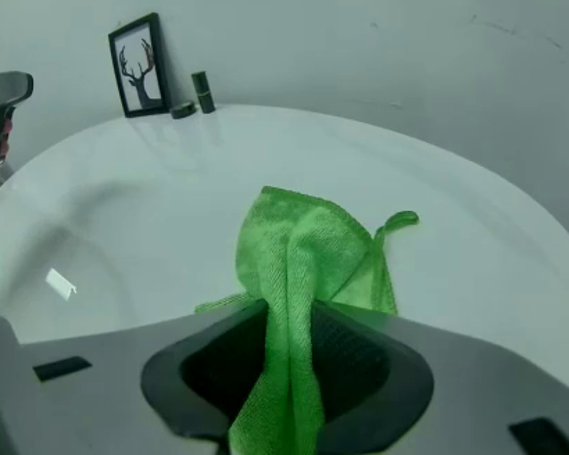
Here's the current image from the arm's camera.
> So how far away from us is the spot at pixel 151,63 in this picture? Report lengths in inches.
The depth is 12.0 in.
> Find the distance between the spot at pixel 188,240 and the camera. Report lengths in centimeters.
About 16.8 cm.
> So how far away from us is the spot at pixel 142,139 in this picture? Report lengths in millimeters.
Estimated at 306 mm.
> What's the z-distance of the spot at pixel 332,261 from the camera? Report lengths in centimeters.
Depth: 11.8 cm.
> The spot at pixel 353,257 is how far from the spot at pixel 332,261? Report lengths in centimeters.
Just about 1.3 cm.
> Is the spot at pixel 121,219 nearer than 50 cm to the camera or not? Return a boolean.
true
